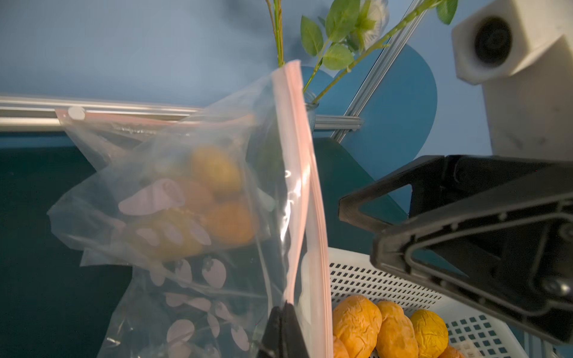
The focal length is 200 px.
Tell which is farther away: point (x=103, y=294) or point (x=470, y=198). Use a full sentence.
Between point (x=103, y=294) and point (x=470, y=198), the greater distance from the camera belongs to point (x=103, y=294).
Which has the lower depth value, point (x=236, y=54) or point (x=347, y=328)? Use a full sentence.
Depth-wise, of point (x=236, y=54) and point (x=347, y=328), the nearer is point (x=347, y=328).
Find the depth of point (x=123, y=18). Answer in centimetres. Use a full sentence.
The depth of point (x=123, y=18) is 26.6 cm.
does point (x=520, y=84) sit further than 8 cm away from the lens
True or false?
True.
